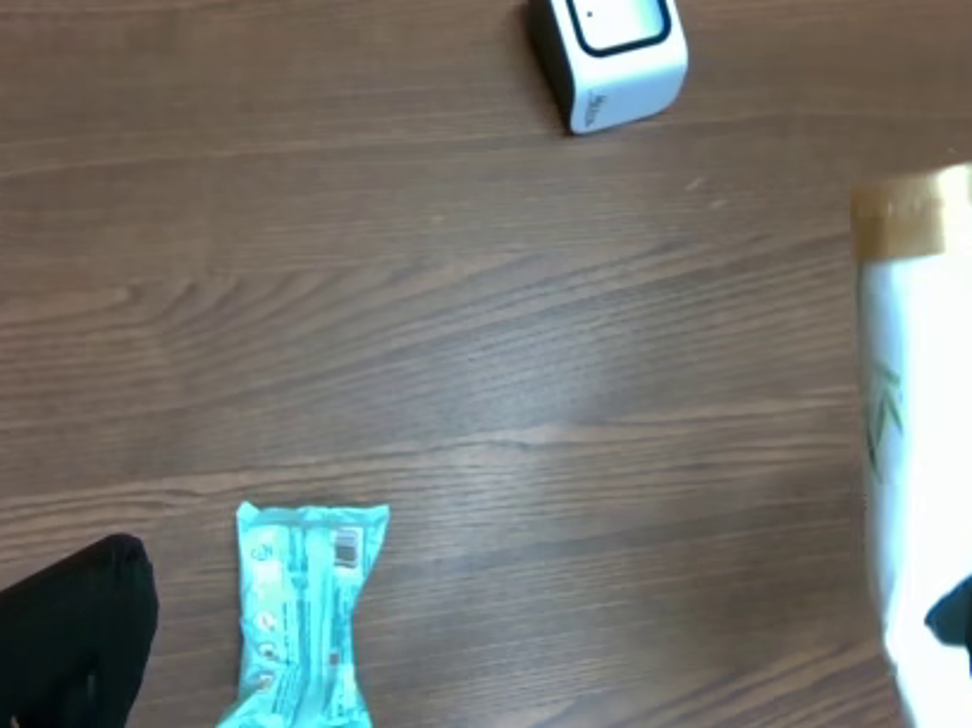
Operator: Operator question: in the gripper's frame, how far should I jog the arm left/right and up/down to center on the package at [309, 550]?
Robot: 0.136 metres left and 0.246 metres down.
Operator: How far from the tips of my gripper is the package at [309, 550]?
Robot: Roughly 0.384 metres.
